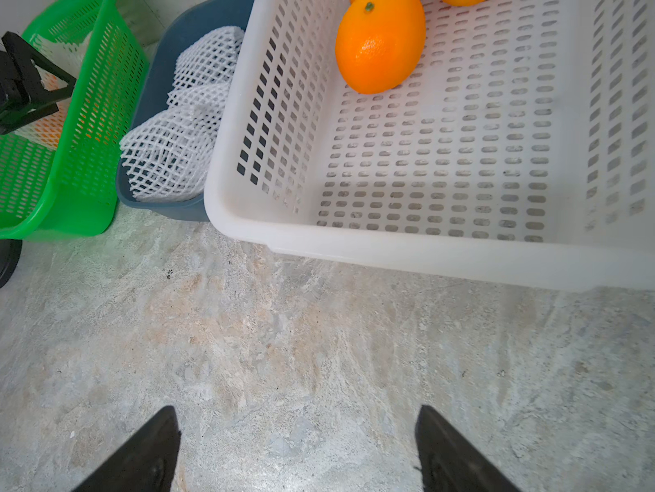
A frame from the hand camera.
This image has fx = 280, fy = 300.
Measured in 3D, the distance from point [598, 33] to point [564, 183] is 10 cm.
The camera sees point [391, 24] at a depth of 24 cm.
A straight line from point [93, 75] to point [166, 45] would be 11 cm long.
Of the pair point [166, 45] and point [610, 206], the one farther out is point [166, 45].
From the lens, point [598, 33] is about 23 cm away.
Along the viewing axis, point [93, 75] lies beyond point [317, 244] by 19 cm.
